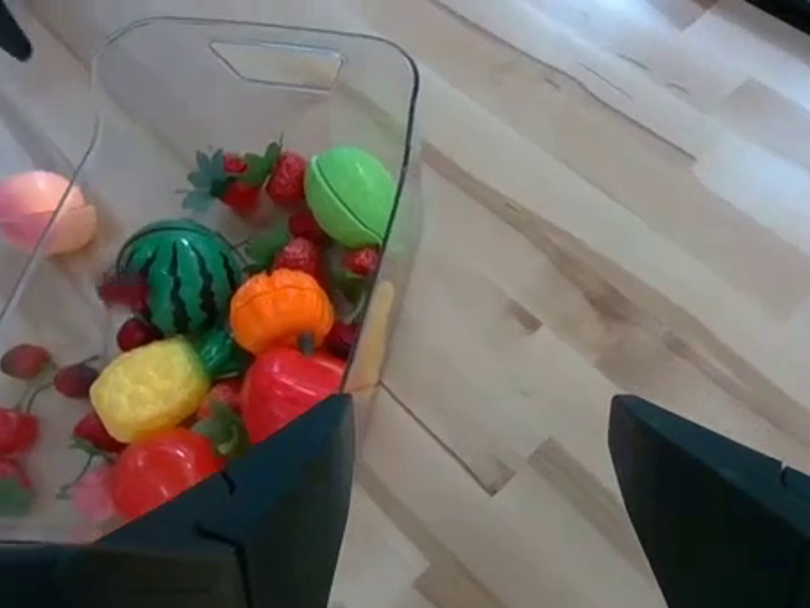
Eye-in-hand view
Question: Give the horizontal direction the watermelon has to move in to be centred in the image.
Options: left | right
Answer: right

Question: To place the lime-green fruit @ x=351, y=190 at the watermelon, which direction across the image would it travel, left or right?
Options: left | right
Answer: left

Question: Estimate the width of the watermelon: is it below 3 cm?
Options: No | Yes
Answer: No

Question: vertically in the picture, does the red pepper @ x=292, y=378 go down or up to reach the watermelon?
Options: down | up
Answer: up

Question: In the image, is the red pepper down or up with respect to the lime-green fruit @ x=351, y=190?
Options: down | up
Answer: down

